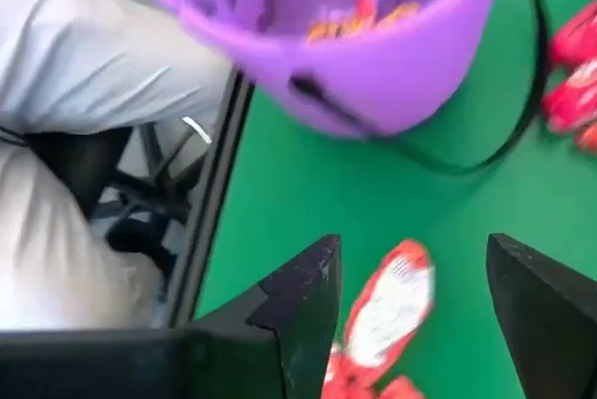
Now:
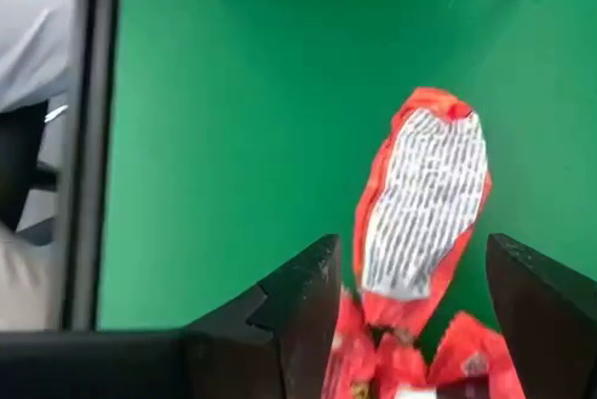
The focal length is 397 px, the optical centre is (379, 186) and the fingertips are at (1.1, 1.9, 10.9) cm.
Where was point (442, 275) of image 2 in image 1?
[392, 355]
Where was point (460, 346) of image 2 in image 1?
[396, 394]
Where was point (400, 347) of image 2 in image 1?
[361, 389]
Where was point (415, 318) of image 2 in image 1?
[373, 375]
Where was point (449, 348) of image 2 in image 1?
[388, 395]
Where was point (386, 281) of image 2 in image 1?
[361, 352]
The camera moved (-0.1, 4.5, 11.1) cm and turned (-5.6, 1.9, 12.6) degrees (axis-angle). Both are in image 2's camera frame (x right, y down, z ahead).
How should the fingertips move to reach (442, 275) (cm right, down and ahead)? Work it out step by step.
Match in image 1: (392, 355)
Lens distortion: small, but the point shifts too little to triangulate reliably
Estimated depth ≈ 12.3 cm
Right of the camera = (x − centre x) × depth ÷ focal length = (442 − 379) × 12.3 ÷ 397 = 2.0 cm
Down from the camera = (y − centre y) × depth ÷ focal length = (275 − 186) × 12.3 ÷ 397 = 2.8 cm
From the fingertips = (right, down, depth) − fingertips = (2.0, 2.8, 12.3) − (1.1, 1.9, 10.9) = (0.9, 0.9, 1.4) cm
Between the fingers? maybe
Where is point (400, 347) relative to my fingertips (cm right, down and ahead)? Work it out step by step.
Match in image 1: (361, 389)
Lens distortion: small, but the point shifts too little to triangulate reliably
Estimated depth ≈ 12.4 cm
Right of the camera = (x − centre x) × depth ÷ focal length = (400 − 379) × 12.4 ÷ 397 = 0.7 cm
Down from the camera = (y − centre y) × depth ÷ focal length = (347 − 186) × 12.4 ÷ 397 = 5.0 cm
From the fingertips = (right, down, depth) − fingertips = (0.7, 5.0, 12.4) − (1.1, 1.9, 10.9) = (-0.4, 3.1, 1.5) cm
Between the fingers? no
